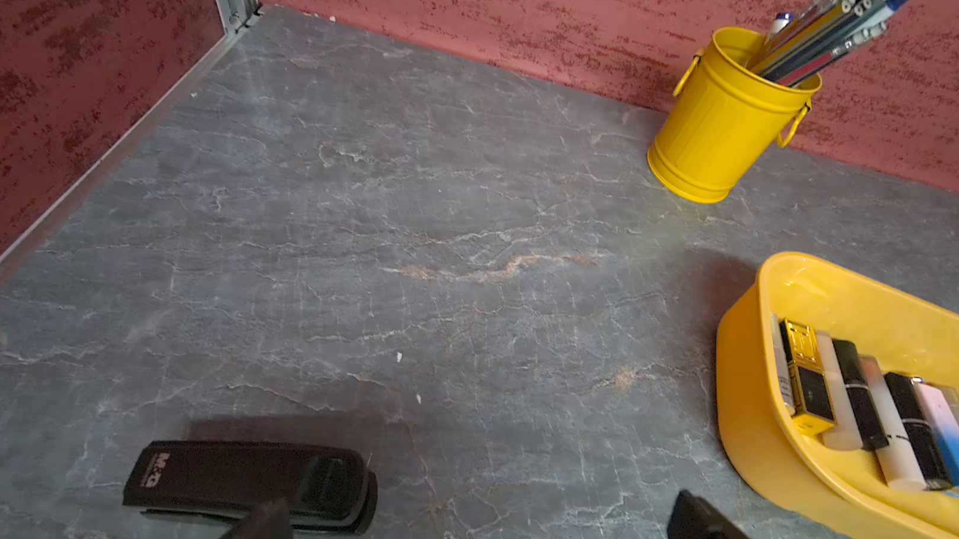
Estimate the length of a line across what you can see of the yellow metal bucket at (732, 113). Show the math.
Actual size ≈ 9.5 cm
Opposite edges: (676, 87), (767, 145)
Size in the image = √((767 - 676)² + (145 - 87)²) = 108 px
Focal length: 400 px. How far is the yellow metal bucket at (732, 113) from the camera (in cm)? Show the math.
Distance = focal length × actual size / size in the image = 400 × 9.5 / 108 = 35.2 cm
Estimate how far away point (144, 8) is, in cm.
37.3
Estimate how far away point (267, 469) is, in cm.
17.6
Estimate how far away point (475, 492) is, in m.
0.226
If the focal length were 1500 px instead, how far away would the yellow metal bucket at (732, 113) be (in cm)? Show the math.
Distance = focal length × actual size / size in the image = 1500 × 9.5 / 108 = 131.9 cm
